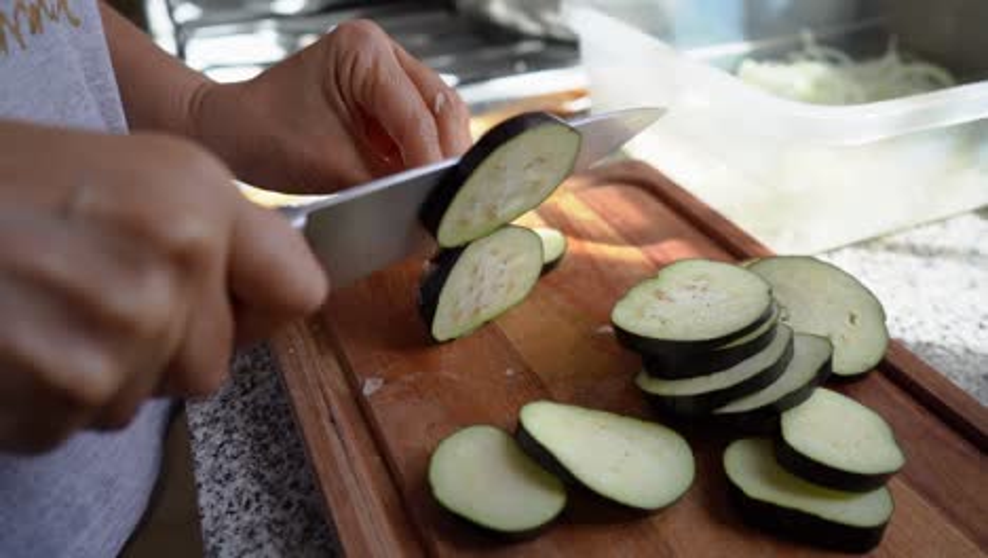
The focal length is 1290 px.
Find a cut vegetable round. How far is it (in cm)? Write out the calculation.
Pixel: (609, 453)
Endpoints: (520, 423), (691, 480)
Apparent size = sqrt((691 - 520)**2 + (480 - 423)**2) = 180 px
True size ~ 7.6 cm
Depth = focal length * true size / apparent size = 1290 * 7.6 / 180 = 54.5 cm
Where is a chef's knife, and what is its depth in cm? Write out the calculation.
Pixel: (400, 201)
Endpoints: (311, 244), (661, 108)
Apparent size = sqrt((661 - 311)**2 + (244 - 108)**2) = 375 px
True size ~ 16.8 cm
Depth = focal length * true size / apparent size = 1290 * 16.8 / 375 = 57.8 cm
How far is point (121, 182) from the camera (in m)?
0.373
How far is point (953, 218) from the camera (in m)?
0.762
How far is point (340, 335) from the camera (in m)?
0.637
